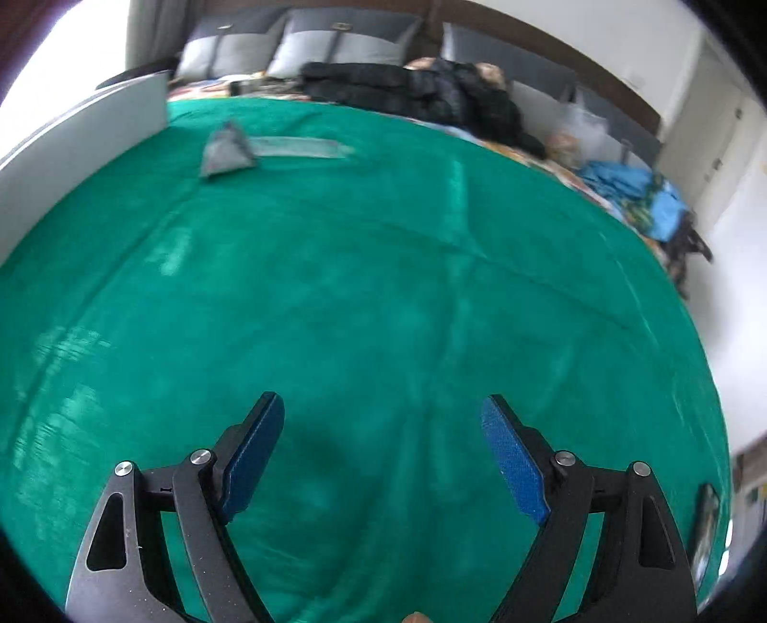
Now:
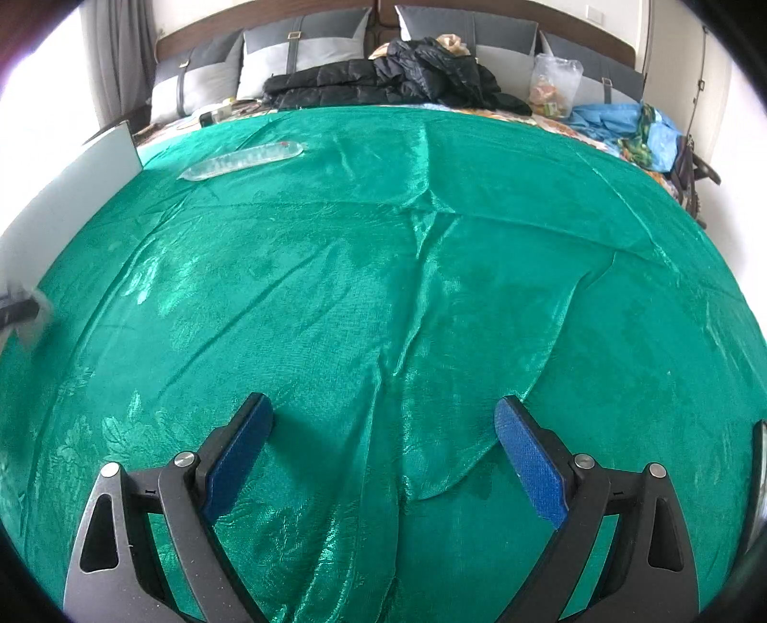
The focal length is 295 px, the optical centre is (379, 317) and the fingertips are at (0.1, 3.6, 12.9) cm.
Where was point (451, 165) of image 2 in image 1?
[482, 207]
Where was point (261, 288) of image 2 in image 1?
[306, 292]
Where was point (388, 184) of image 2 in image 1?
[426, 214]
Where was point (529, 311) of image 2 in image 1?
[536, 360]
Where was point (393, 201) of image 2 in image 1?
[431, 232]
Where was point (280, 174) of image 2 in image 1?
[322, 174]
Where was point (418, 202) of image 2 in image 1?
[454, 240]
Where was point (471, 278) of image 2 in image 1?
[493, 322]
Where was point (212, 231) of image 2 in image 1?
[252, 216]
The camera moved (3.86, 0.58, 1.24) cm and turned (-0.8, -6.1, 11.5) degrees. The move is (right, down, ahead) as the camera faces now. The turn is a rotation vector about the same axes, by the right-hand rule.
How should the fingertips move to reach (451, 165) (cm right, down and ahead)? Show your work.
Same point in image 1: (482, 207)
Lens distortion: significant, but it mostly cancels in the depth
Without the rotation = (482, 207) rotated by (0.8, 6.1, -11.5) degrees = (493, 175)
Shift in x = 493 - 451 = 42 px
Pixels from centre = 493 - 379 = 114 px
Depth = (focal length * move right - pixels from centre * move ahead) / shift = (295 * 3.86 - 114 * 1.24) / 42 = (1138.7 - 141.36) / 42 = 997.34 / 42 = 23.7 cm
Right of the camera: about 6.6 cm
Down from the camera: about -13.8 cm
Offset = (right, down, depth) - fingertips = (6.6, -13.8, 23.7) - (0.1, 3.6, 12.9) = (6.5, -17.4, 10.8) cm
Between the fingers? no
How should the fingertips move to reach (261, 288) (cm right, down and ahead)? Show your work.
Same point in image 1: (306, 292)
Lens distortion: small
Without the rotation = (306, 292) rotated by (0.8, 6.1, -11.5) degrees = (335, 300)
Shift in x = 335 - 261 = 74 px
Pixels from centre = 335 - 379 = -44 px
Depth = (focal length * move right - pixels from centre * move ahead) / shift = (295 * 3.86 - (-44) * 1.24) / 74 = (1138.7 - (-54.56)) / 74 = 1193.26 / 74 = 16.1 cm
Right of the camera: about -6.8 cm
Down from the camera: about -1.7 cm
Offset = (right, down, depth) - fingertips = (-6.8, -1.7, 16.1) - (0.1, 3.6, 12.9) = (-6.9, -5.3, 3.2) cm
Between the fingers? no
